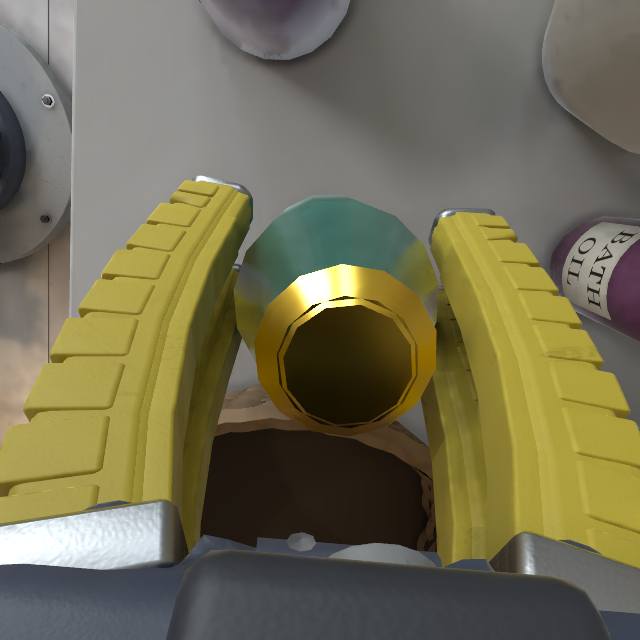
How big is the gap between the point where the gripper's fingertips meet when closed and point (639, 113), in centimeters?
13.3

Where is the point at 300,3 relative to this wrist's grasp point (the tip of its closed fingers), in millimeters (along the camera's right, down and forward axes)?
(-13, -101, 21)

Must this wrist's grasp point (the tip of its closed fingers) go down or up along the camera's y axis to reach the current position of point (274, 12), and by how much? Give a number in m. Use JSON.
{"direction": "up", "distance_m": 0.099}

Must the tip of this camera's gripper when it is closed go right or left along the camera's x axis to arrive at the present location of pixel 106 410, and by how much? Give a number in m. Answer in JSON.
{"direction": "left", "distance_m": 0.039}

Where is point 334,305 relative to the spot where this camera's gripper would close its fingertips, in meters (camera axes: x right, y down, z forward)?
(-0.003, 0.016, -0.064)

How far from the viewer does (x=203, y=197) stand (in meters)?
0.122

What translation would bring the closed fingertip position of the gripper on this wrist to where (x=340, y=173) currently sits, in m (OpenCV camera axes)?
(0.006, -0.065, 0.107)

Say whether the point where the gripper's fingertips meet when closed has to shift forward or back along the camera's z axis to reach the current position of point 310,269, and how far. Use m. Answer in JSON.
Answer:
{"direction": "back", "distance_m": 0.042}

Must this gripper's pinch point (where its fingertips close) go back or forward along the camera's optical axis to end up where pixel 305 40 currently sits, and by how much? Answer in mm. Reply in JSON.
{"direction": "forward", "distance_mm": 64}

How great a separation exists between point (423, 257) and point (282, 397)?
0.058m

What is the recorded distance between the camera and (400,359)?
0.085m

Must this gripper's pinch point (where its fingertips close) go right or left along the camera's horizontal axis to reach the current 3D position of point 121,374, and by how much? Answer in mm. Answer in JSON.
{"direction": "left", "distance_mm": 39}

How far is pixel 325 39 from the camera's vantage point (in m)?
0.227

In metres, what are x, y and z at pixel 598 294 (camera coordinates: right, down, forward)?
(0.140, -0.013, 0.220)

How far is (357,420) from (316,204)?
0.197ft

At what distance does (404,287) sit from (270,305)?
0.087ft

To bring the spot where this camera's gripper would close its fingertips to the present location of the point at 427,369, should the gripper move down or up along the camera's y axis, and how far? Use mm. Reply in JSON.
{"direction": "down", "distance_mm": 29}

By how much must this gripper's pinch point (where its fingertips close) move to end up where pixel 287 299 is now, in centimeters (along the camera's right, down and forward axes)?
(-1.2, 1.5, -6.0)

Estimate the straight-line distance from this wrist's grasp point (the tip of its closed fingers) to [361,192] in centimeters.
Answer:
12.5

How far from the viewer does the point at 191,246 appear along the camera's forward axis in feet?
0.344
